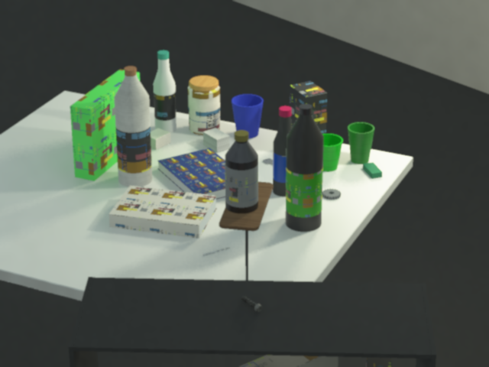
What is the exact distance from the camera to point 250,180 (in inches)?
107.98

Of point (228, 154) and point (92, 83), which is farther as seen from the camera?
point (92, 83)

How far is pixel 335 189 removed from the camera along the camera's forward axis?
3.379 m

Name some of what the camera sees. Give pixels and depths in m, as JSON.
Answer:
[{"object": "cup", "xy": [360, 141], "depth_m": 3.484}, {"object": "bottle", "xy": [164, 95], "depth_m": 3.645}]

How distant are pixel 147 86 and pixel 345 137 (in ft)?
3.379

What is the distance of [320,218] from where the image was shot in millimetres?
3211

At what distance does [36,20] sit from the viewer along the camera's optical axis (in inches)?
270.03

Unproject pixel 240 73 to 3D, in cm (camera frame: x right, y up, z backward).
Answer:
(-2.0, 51.7, -621.8)

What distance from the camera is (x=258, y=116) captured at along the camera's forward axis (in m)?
3.643

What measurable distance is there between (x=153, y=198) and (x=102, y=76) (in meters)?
2.984

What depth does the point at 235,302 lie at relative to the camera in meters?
2.220

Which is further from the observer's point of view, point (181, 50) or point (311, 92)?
point (181, 50)

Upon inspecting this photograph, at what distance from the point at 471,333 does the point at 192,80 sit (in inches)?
51.80

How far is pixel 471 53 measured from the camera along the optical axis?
5.993 metres

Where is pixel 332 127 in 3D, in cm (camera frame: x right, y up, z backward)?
(37.7, 24.0, -567.7)

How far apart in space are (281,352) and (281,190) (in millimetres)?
1287

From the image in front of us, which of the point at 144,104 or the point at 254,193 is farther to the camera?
the point at 144,104

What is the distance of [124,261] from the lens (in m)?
3.080
